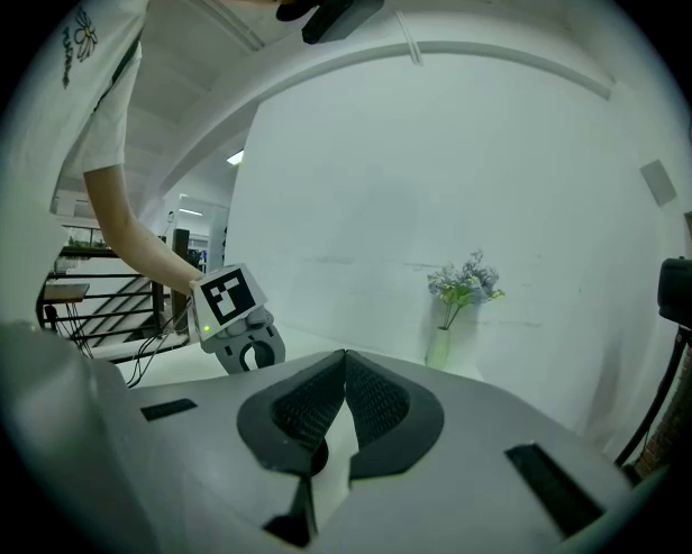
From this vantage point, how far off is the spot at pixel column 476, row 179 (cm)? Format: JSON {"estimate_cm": 36.6}
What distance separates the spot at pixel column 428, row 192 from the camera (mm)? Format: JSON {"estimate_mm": 421}
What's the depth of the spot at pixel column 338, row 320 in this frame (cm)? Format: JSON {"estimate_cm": 53.5}
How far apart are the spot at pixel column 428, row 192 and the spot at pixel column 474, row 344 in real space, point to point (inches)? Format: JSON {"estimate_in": 17.6}
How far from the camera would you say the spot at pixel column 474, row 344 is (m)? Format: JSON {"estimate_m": 0.390}
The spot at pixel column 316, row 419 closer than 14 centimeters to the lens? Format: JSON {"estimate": true}
